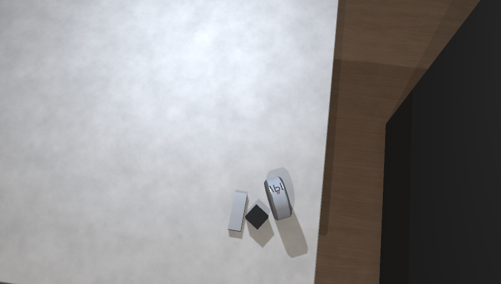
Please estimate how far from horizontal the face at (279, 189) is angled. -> 12°
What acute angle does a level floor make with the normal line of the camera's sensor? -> 72°
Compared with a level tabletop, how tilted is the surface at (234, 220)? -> 0°
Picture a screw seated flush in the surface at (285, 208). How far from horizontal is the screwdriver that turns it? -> 46°
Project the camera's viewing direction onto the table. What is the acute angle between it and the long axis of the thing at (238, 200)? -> 14°
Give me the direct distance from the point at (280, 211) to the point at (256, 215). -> 0.060 m
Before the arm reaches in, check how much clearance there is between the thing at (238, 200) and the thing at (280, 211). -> 0.039 m
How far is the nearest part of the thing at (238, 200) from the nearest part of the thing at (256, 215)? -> 0.005 m
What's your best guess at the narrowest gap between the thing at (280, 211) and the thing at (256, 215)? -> 0.010 m
